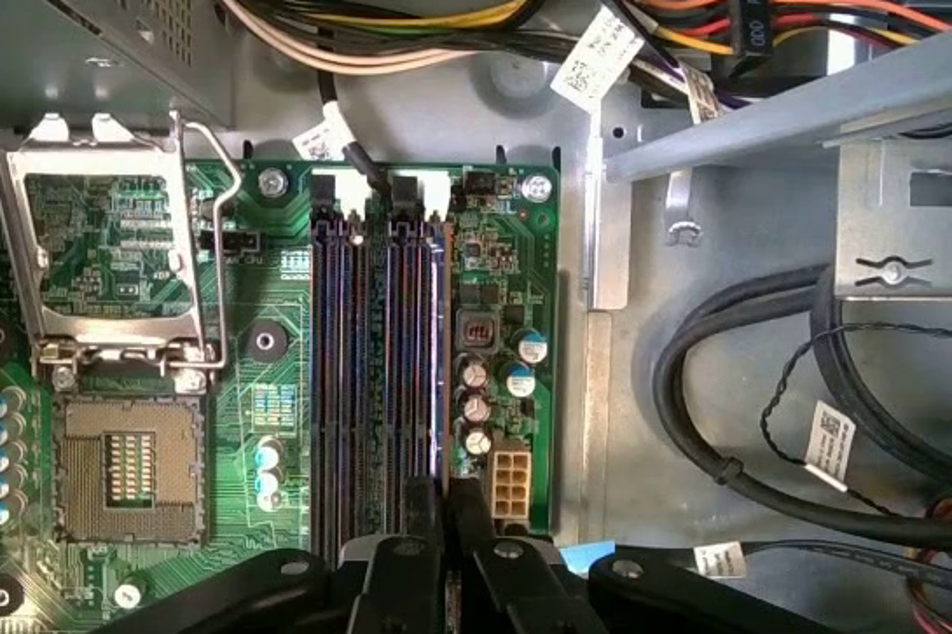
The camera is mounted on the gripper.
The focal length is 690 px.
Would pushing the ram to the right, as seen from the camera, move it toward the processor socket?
no
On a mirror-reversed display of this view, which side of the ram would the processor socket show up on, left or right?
right
